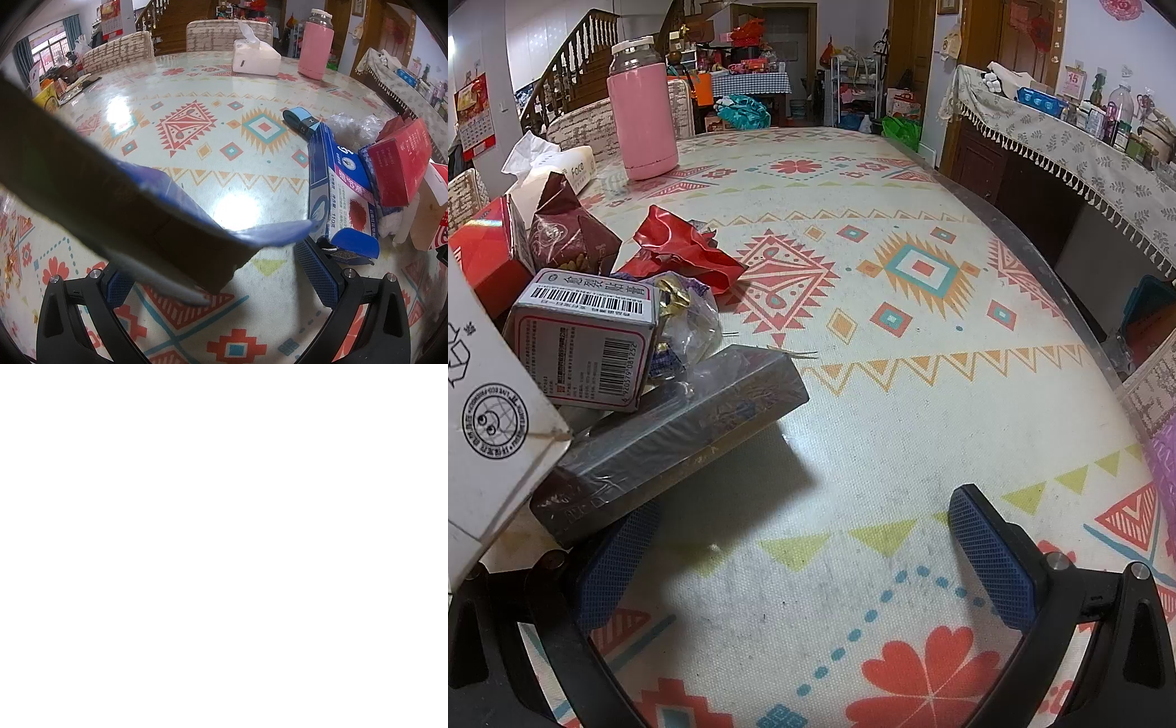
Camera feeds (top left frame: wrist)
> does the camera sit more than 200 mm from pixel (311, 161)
No
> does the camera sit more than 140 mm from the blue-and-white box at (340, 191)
No
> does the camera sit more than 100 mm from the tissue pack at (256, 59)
Yes
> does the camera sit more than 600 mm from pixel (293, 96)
No
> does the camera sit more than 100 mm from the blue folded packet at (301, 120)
Yes
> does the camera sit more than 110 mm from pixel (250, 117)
Yes
